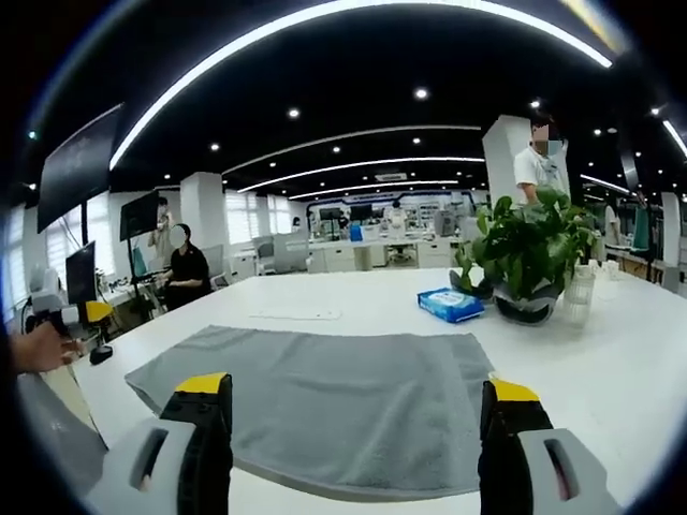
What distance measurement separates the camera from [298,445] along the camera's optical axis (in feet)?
0.66

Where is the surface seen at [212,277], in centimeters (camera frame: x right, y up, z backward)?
(-149.3, -2.2, -206.3)

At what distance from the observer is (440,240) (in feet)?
8.72

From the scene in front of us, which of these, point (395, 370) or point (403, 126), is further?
point (403, 126)

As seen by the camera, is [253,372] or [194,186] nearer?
[253,372]

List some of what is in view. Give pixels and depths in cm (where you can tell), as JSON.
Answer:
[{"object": "potted plant", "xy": [526, 258], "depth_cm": 36.3}, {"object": "clear bottle", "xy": [578, 292]}, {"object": "blue packet", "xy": [451, 305], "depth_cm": 50.4}]

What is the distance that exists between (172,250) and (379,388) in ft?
8.51

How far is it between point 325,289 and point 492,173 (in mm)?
3953

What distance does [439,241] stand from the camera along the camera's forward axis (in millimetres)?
2657

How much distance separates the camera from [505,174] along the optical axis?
2747mm

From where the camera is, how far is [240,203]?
5.40 m

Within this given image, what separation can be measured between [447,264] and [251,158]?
4045 mm

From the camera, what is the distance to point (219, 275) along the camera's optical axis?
2.17 meters

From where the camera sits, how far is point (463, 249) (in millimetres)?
596

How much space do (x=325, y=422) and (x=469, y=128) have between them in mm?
4695

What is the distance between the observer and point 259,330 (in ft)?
1.78

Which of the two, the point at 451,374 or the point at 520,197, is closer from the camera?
the point at 451,374

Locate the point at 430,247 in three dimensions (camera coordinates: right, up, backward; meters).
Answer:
(0.956, 0.345, -2.668)
